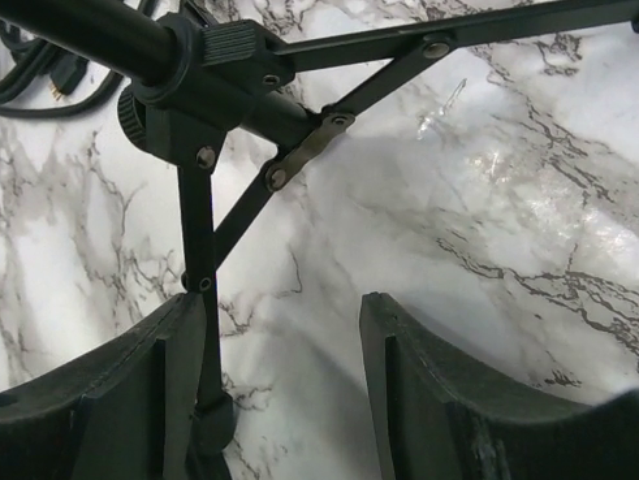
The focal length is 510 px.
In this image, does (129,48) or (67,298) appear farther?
(67,298)

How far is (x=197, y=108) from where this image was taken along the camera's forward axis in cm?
12.4

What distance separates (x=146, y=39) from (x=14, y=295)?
238mm

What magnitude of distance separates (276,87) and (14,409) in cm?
9.4

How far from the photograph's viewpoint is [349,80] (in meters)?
0.175

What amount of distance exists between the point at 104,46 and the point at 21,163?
24.4 cm

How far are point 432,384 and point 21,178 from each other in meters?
0.303

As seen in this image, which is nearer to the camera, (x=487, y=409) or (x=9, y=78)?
(x=487, y=409)

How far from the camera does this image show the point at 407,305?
152mm

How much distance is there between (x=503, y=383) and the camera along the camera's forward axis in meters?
0.082

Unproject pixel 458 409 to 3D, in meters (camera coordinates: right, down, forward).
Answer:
(0.018, 0.022, 0.066)

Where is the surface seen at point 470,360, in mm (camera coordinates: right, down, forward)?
(27, 22, 93)

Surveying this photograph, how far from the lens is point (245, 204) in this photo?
0.171m

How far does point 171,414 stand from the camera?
109 mm

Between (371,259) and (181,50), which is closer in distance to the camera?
(181,50)

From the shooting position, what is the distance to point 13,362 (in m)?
0.279

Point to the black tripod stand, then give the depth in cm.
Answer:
[210, 68], 11.8 cm

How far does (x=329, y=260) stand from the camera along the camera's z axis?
170 millimetres
